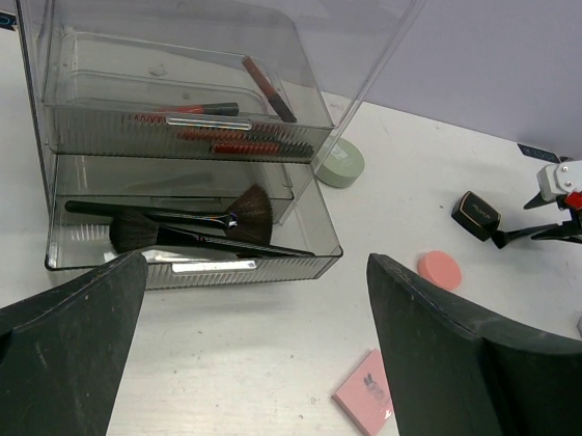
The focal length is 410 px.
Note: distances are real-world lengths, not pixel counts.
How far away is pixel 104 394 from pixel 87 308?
0.095ft

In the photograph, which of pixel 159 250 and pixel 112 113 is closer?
pixel 112 113

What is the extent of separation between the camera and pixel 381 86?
70.6 centimetres

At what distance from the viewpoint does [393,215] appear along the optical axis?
585 millimetres

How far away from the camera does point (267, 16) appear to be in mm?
439

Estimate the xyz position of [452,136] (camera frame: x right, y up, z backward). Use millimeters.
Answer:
(301, 152, -772)

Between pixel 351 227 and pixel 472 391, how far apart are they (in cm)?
46.8

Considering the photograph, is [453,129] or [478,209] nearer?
[478,209]

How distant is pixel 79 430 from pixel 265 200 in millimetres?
320

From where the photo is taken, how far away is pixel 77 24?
0.384 meters

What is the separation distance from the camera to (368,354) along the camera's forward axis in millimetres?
440

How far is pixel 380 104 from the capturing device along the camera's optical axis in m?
0.737

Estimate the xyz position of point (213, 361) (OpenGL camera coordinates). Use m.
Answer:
(-0.072, -0.133, -0.374)

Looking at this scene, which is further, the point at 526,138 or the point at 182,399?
the point at 526,138

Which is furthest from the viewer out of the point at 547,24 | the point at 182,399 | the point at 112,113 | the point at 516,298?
the point at 547,24

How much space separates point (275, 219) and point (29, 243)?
0.257m

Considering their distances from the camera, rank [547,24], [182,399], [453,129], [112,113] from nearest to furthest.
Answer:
[112,113] < [182,399] < [547,24] < [453,129]

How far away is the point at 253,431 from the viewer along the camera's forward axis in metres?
0.353

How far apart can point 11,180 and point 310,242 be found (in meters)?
0.315

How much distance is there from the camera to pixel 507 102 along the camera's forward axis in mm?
767

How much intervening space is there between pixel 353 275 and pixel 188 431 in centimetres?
25.2

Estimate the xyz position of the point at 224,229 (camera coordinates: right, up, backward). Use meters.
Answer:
(-0.064, -0.012, -0.391)

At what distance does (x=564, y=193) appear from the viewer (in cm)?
51.5
